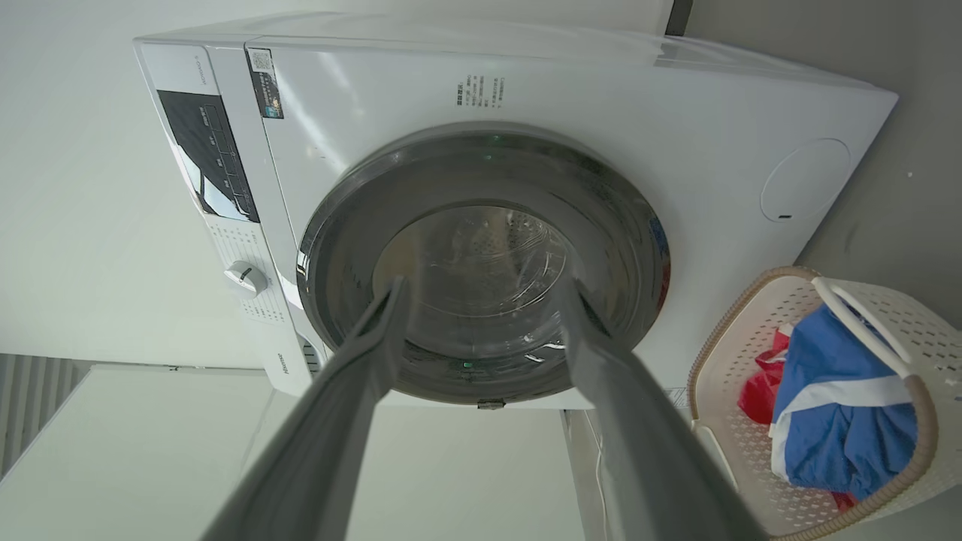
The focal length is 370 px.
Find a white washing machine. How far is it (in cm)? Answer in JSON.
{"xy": [479, 156], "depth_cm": 36.2}
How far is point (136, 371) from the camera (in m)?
1.504
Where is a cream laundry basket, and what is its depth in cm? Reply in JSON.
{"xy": [797, 513], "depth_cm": 42.7}
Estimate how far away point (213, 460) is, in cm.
118.7
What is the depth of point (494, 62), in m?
0.351
